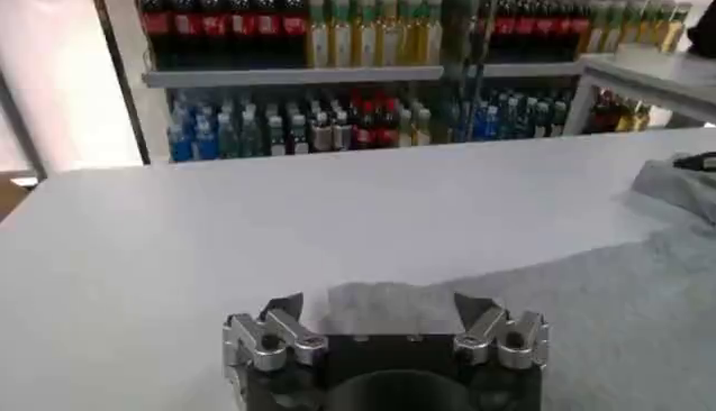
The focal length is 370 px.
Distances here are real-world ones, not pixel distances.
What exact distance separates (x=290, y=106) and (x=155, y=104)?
1.367 feet

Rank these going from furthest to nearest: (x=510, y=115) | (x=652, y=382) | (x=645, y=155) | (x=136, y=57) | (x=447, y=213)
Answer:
(x=510, y=115) → (x=136, y=57) → (x=645, y=155) → (x=447, y=213) → (x=652, y=382)

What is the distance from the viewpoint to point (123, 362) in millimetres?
206

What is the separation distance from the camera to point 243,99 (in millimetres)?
1244

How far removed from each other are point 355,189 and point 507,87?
4.383 feet

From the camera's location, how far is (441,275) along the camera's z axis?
0.276 meters

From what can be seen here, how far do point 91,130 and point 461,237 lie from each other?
1.836 meters

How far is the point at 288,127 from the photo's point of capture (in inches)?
47.99

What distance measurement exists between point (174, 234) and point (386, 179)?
0.692 ft

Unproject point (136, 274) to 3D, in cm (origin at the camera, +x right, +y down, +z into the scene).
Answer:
(-15.9, 5.0, 26.4)

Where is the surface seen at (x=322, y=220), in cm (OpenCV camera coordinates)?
(-3.2, 1.4, 33.1)

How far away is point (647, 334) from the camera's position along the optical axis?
237mm

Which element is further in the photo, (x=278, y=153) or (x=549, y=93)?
(x=549, y=93)

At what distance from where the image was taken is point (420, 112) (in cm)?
127.9

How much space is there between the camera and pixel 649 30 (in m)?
1.352

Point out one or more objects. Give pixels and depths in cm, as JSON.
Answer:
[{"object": "grey cloth", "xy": [627, 302], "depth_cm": 26.0}]

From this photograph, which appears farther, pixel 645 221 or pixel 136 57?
pixel 136 57

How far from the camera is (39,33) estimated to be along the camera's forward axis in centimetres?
140.5
